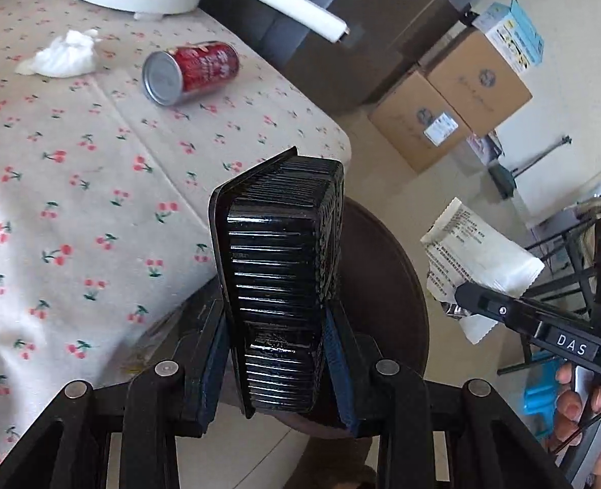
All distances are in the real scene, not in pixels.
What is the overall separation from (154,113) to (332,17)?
303 millimetres

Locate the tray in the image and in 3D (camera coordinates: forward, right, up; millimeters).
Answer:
(282,283), at (104, -6, -13)

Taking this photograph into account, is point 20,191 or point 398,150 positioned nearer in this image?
point 20,191

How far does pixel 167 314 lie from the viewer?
0.179 metres

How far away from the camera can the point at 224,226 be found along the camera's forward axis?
9.6 cm

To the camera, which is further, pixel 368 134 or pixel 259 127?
pixel 368 134

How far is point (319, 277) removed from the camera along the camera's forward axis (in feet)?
0.338

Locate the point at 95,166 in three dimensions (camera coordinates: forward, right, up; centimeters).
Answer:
(17.9, -14.3, 5.4)

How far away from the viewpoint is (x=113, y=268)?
0.160 m

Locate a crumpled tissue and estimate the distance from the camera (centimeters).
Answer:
(65, 54), 17.0 centimeters

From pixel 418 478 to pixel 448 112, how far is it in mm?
1267

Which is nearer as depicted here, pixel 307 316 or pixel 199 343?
pixel 199 343

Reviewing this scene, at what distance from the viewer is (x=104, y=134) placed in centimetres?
19.4

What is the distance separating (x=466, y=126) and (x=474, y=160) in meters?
1.204

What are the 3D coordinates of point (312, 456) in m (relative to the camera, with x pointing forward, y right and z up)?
(0.475, 0.028, -0.388)

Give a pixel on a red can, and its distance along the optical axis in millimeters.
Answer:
(191, 70), 219 millimeters

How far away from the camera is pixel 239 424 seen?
1.499ft

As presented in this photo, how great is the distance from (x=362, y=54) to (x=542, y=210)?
252.2 centimetres

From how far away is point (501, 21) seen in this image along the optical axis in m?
0.719

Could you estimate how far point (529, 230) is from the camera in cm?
232.0
